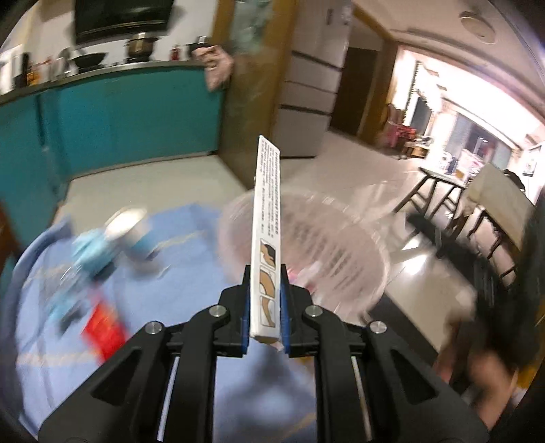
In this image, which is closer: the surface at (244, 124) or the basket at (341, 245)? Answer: The basket at (341, 245)
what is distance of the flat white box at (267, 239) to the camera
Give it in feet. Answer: Approx. 0.3 ft
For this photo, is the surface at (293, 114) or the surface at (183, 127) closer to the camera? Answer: The surface at (183, 127)
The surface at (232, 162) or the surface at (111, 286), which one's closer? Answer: The surface at (111, 286)
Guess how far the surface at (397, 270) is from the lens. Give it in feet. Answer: Approx. 3.3 ft
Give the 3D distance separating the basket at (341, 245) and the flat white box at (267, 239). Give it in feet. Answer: Approx. 1.1 ft
